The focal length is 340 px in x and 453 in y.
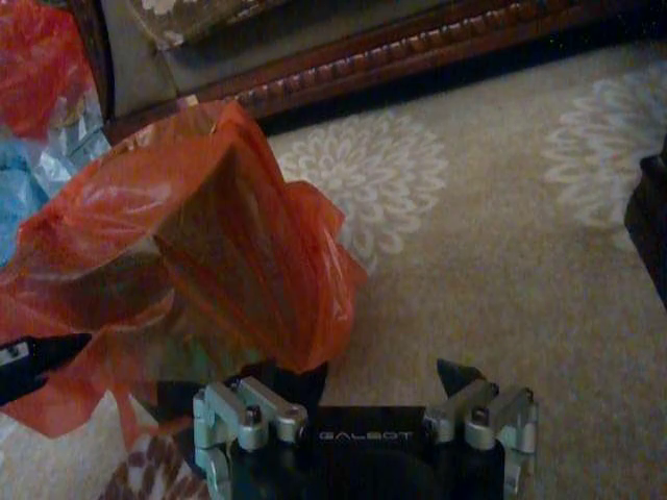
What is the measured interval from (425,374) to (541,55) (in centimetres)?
67.1

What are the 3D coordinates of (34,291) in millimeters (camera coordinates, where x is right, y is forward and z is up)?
(-233, 260, -19)

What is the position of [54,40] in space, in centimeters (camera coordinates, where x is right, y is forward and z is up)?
(-78.4, 93.9, 45.4)

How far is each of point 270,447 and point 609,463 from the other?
1.131 feet

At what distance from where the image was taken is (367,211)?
2.088 ft

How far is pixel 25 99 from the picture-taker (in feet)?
3.00

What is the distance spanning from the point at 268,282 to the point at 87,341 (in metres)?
0.15

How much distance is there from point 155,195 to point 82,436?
42.1cm

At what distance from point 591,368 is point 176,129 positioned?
486 mm

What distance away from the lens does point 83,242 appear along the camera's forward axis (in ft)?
0.93

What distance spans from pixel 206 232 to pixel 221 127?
89 millimetres

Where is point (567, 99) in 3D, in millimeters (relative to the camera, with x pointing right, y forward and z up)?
(439, 640, 226)

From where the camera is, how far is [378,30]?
70.2 cm

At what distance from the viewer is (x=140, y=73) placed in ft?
2.75

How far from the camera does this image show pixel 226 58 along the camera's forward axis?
0.79 m

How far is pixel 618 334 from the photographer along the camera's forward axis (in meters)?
0.37

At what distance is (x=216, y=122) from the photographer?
37.1 cm

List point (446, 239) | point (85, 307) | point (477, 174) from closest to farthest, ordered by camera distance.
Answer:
point (85, 307), point (446, 239), point (477, 174)

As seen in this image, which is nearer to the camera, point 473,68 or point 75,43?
point 473,68

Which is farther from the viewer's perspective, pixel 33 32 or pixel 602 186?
pixel 33 32

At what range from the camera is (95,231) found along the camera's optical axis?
0.29m

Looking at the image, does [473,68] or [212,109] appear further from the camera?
[473,68]

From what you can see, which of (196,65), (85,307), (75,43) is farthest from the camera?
(75,43)
